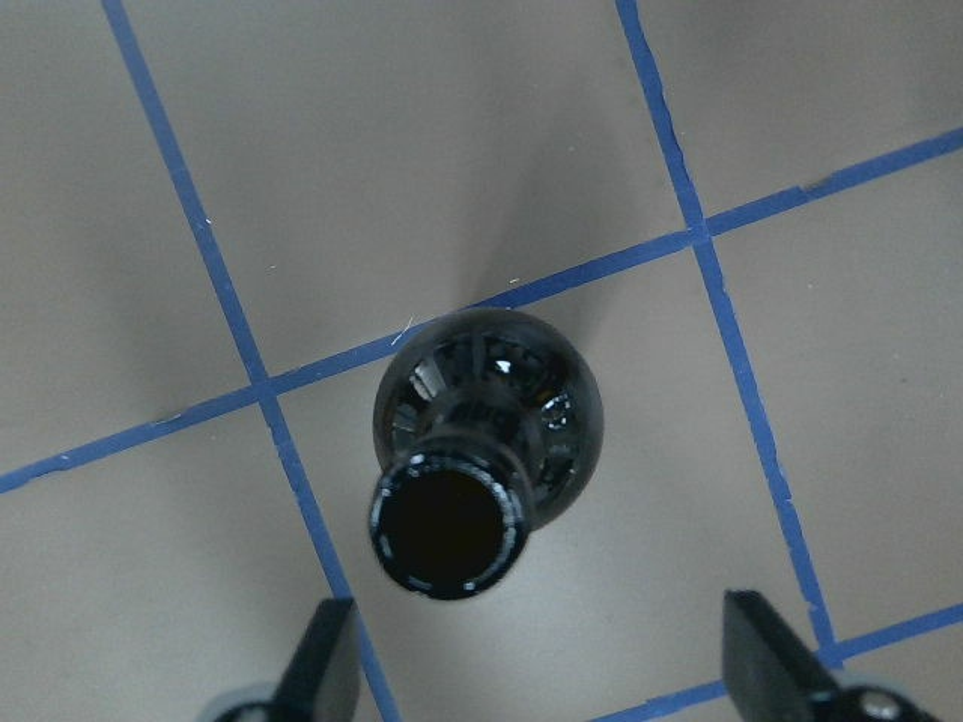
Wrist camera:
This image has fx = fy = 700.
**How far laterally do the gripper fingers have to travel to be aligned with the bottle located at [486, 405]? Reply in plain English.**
Maybe 12 millimetres left.

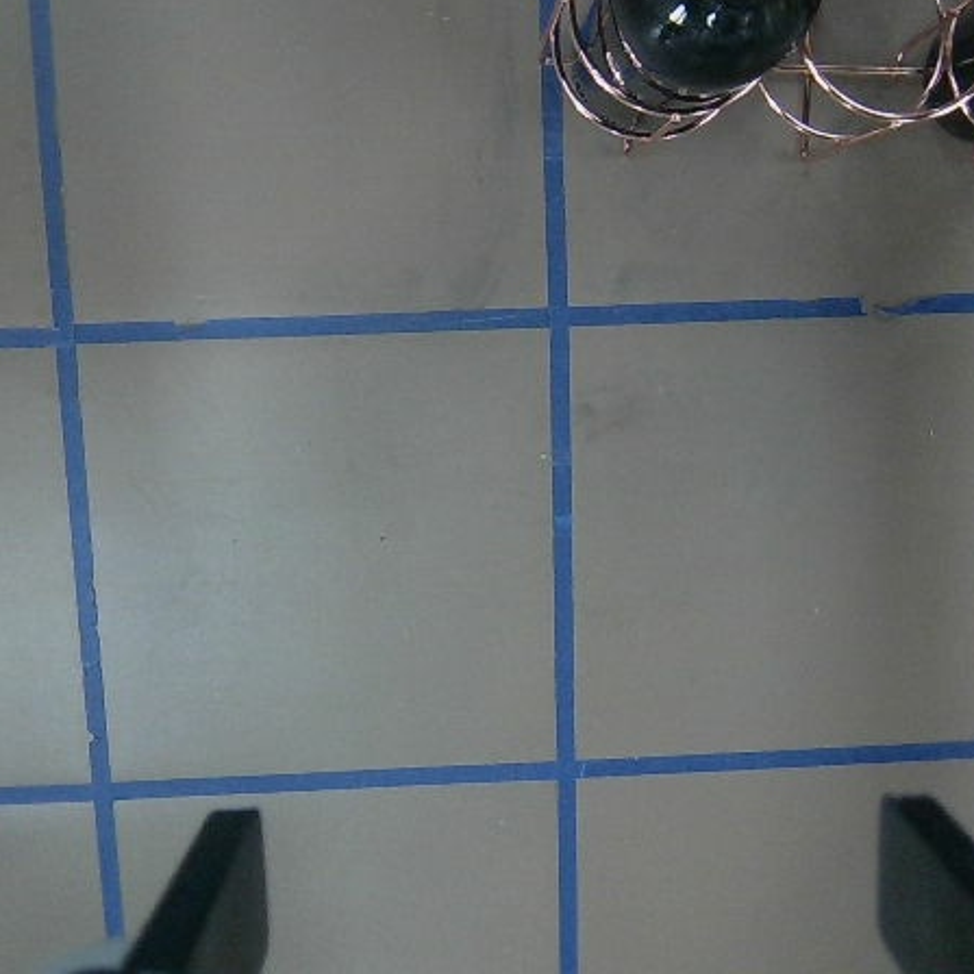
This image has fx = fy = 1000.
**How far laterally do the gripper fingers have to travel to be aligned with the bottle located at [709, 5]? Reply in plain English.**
Maybe 57 millimetres right.

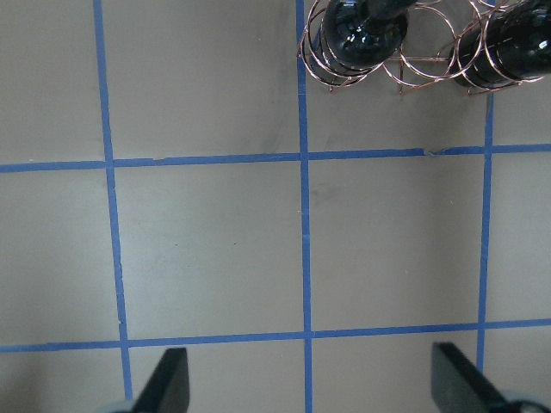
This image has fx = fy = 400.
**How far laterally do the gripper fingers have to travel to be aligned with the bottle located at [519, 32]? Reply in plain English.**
Maybe 204 millimetres right.

